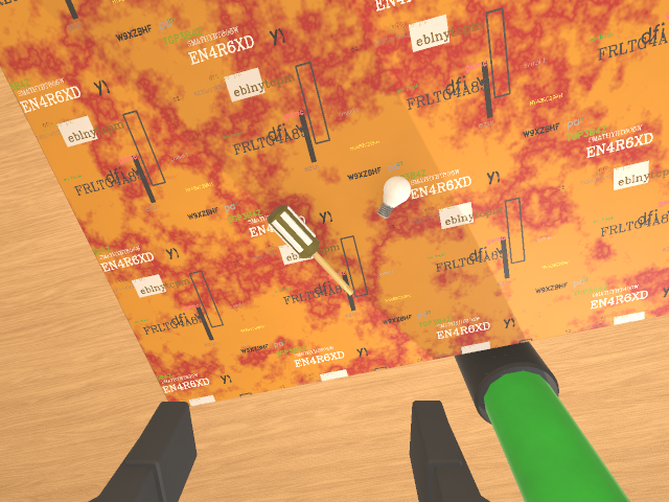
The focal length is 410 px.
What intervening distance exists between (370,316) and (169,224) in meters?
0.222

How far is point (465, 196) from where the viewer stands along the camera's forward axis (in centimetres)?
37.8

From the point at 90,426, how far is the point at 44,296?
0.570 m

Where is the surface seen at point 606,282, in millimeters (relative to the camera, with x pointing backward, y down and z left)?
(-408, 32, -273)

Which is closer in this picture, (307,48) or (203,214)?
(307,48)

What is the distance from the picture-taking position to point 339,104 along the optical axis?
35.1cm

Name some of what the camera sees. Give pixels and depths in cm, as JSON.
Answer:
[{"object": "bulb", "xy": [394, 195], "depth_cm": 35.5}, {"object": "screwdriver", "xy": [301, 238], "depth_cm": 37.2}]

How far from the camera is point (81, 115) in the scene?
358mm

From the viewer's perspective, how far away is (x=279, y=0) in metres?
0.323

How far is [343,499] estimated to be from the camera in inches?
67.32

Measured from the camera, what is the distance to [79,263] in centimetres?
133.0

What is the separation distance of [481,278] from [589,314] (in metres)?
0.123

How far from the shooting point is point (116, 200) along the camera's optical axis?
0.386 m

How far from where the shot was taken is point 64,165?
1.231 ft

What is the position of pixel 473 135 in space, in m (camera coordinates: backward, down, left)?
(-0.358, -0.102, -0.122)

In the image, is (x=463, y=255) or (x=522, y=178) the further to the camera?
(x=463, y=255)

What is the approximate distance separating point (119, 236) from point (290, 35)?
248mm
